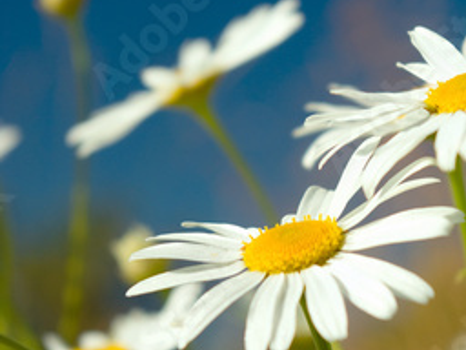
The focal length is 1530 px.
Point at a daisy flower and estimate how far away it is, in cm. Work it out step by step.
Location: (303, 259)
Edge pixels: (128, 292), (459, 219)
Apparent span = √((459 - 128)² + (292 - 219)²) = 339 px
True span ≈ 4.6 cm
Depth = focal length × true span / apparent span = 1530 × 4.6 / 339 = 20.8 cm
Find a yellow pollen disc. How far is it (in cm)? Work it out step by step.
Location: (293, 247)
Edge pixels: (244, 259), (343, 234)
Apparent span = √((343 - 244)² + (259 - 234)²) = 102 px
True span ≈ 1.4 cm
Depth = focal length × true span / apparent span = 1530 × 1.4 / 102 = 21.0 cm
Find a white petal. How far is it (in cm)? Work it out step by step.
Location: (184, 277)
Edge pixels: (128, 290), (244, 267)
Apparent span = √((244 - 128)² + (290 - 267)²) = 118 px
True span ≈ 1.6 cm
Depth = focal length × true span / apparent span = 1530 × 1.6 / 118 = 20.7 cm
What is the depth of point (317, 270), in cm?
20.4
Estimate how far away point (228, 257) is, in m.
0.216
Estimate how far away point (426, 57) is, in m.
0.226
